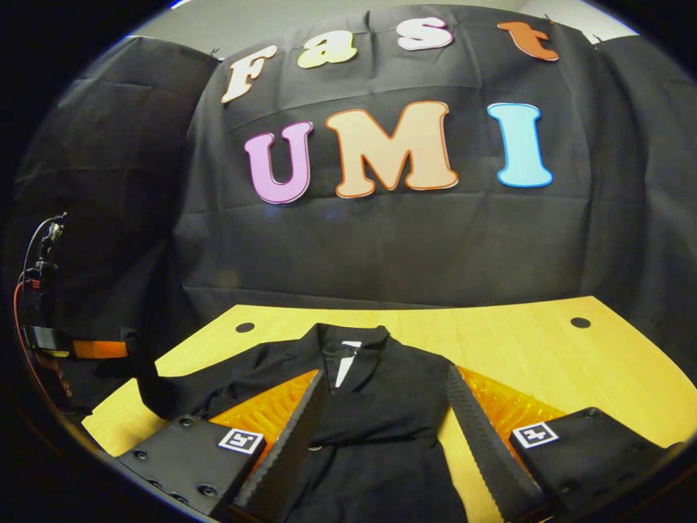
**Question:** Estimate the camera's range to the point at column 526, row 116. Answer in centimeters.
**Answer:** Around 53.0 cm.

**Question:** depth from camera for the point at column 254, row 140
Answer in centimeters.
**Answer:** Around 84.4 cm.

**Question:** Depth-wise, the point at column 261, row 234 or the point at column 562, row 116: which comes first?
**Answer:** The point at column 562, row 116.

